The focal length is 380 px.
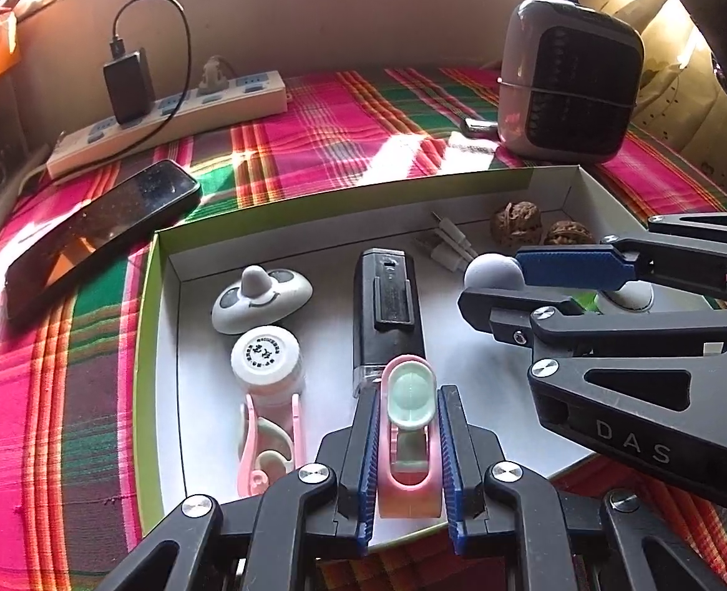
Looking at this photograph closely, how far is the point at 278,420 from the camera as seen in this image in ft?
0.422

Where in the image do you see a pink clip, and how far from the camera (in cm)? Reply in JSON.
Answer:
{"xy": [409, 442], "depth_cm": 9.9}

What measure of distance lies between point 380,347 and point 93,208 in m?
0.235

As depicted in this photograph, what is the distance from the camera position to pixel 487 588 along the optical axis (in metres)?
0.096

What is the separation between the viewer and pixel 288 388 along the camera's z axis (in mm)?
131

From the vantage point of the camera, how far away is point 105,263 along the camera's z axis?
19.8 cm

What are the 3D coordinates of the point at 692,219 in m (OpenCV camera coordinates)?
(0.133, -0.032, 0.112)

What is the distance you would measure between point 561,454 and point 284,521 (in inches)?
4.36

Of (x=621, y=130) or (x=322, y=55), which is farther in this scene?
(x=322, y=55)

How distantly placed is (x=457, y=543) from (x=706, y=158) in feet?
3.126

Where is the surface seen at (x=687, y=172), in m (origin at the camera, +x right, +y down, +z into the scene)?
(0.352, -0.140, 0.296)

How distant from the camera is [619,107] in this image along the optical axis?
22.1cm

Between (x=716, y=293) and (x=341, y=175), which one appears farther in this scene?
(x=341, y=175)

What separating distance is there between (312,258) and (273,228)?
2.6 centimetres

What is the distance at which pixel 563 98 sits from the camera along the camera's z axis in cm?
22.4

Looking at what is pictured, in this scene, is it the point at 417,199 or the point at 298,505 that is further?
the point at 417,199

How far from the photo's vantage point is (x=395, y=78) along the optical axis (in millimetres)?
403

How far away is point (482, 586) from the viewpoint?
9.7 centimetres
